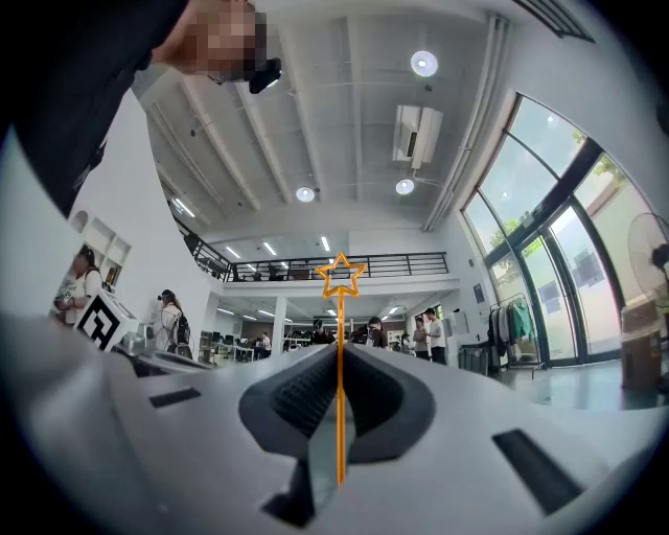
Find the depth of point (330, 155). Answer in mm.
4645 mm.
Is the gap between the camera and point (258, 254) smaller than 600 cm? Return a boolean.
False
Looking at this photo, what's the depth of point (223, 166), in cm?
460.8 cm.
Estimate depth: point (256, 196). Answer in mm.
6148 mm.
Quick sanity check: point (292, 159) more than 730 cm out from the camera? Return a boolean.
False
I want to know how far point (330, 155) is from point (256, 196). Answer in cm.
371.8 cm.
